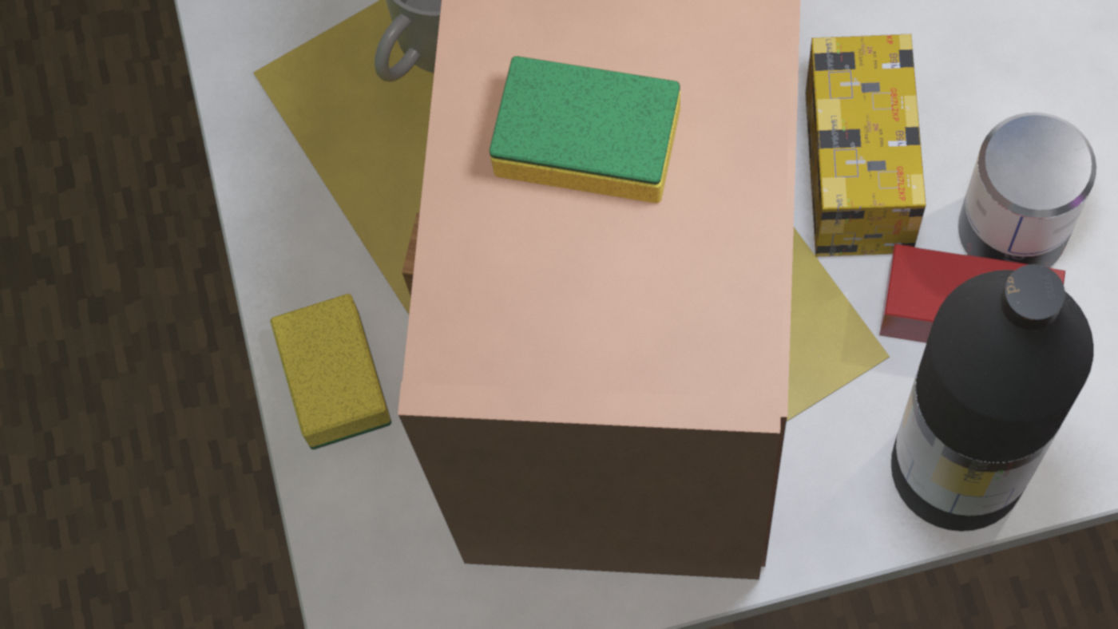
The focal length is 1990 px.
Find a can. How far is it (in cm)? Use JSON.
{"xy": [1027, 190], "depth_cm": 124.8}
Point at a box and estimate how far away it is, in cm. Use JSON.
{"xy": [864, 144], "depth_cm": 129.3}
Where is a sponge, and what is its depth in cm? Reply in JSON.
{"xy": [585, 128], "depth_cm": 101.9}
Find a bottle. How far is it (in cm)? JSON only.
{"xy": [989, 396], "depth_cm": 106.1}
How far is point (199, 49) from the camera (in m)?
1.447
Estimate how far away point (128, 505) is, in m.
2.176
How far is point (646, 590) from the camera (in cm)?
128.4
